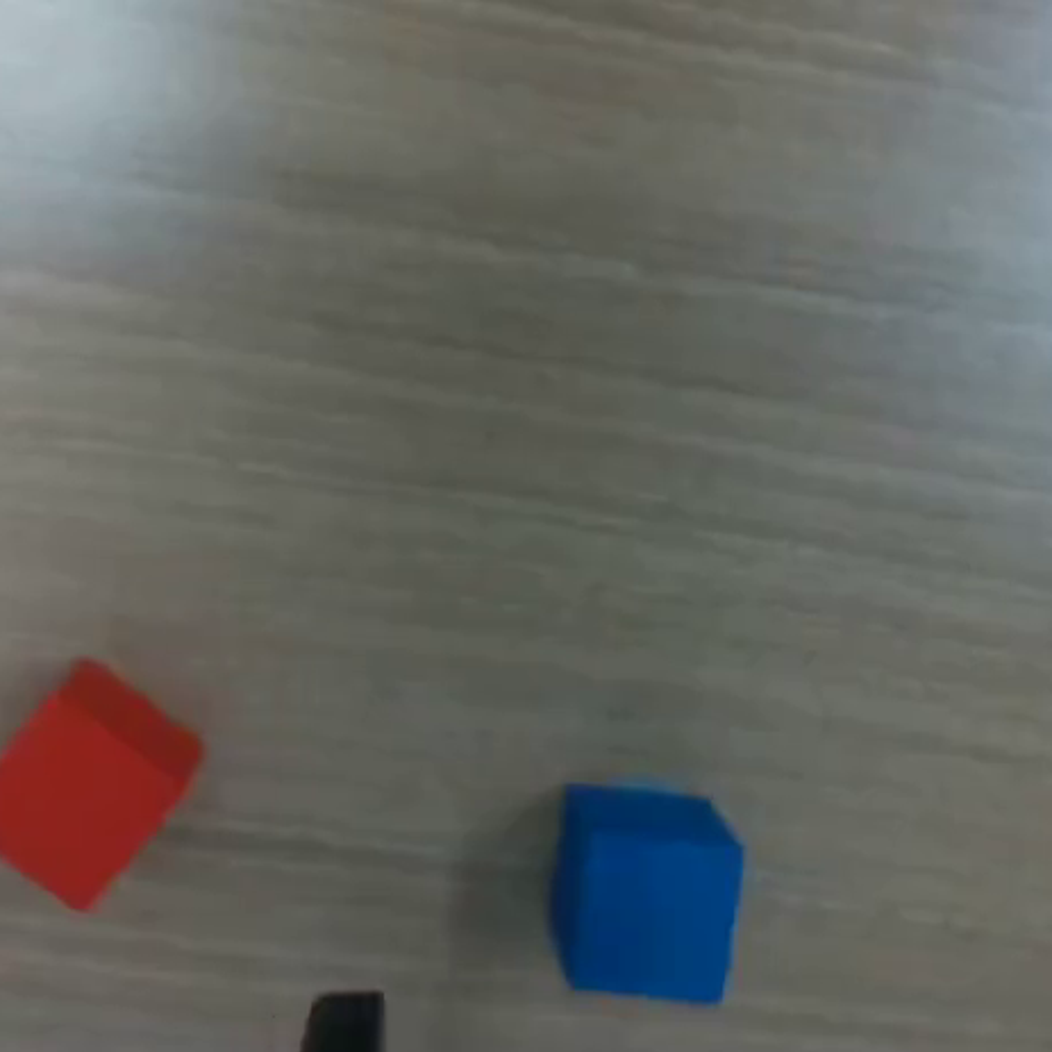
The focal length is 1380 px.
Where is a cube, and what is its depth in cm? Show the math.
Location: (653, 862)
Endpoints: (633, 993), (658, 790)
Apparent size = sqrt((658 - 633)**2 + (993 - 790)**2) = 205 px
True size ~ 3.5 cm
Depth = focal length * true size / apparent size = 1380 * 3.5 / 205 = 23.6 cm
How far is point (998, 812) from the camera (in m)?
0.246
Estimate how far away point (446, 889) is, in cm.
24.1
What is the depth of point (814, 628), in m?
0.240
